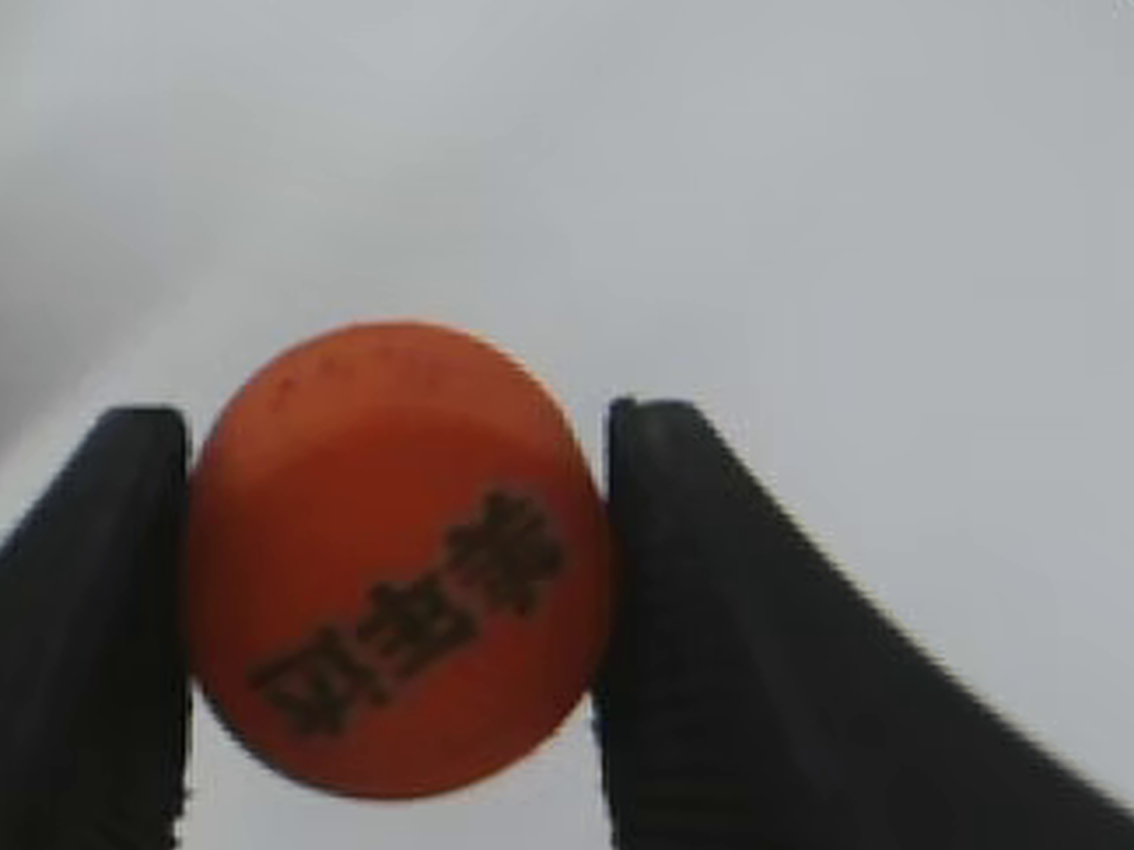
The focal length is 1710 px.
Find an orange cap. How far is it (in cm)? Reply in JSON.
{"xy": [400, 568], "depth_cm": 10.5}
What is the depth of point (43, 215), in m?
0.466
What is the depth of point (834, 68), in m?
0.527
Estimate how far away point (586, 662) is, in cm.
11.0
